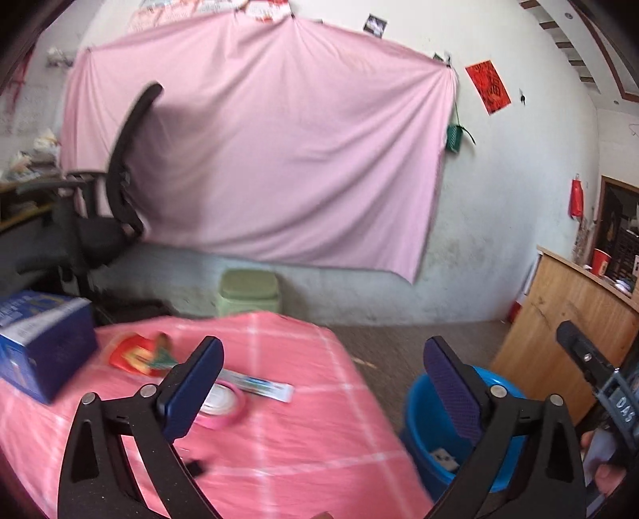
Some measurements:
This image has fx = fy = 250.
Question: Estimate the true distance between the toothpaste tube at (259, 385) and the pink tape roll at (222, 403). Measure in meters. Leave out the unit.
Answer: 0.058

Question: Let me know the depth of the pink sheet at (259, 152). Measure in meters. Leave out the unit.
Answer: 0.877

Question: Quick one: depth of the black office chair at (120, 180)? Measure in meters. Leave out the unit.
Answer: 0.518

Question: Please compute the straight-line distance between the bin at (431, 423) and the spot at pixel (161, 121). Measure in meters. Leave out the unit.
Answer: 1.345

Question: Which of these two is further from the camera: the red wrapper at (138, 353), the green stool at (250, 296)?
Answer: green stool

Question: Okay, the bin at (431, 423) versus the toothpaste tube at (259, 385): which one's closer to the camera?
Answer: toothpaste tube

Question: In terms of depth, which comes first from the camera: the pink tape roll at (222, 403) or the spot at pixel (354, 345)?
Answer: pink tape roll at (222, 403)

